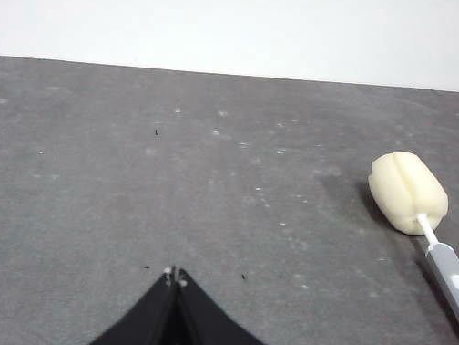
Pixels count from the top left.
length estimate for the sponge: 3.2 inches.
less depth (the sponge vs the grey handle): The grey handle.
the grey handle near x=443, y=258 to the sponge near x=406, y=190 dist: 2.8 inches.
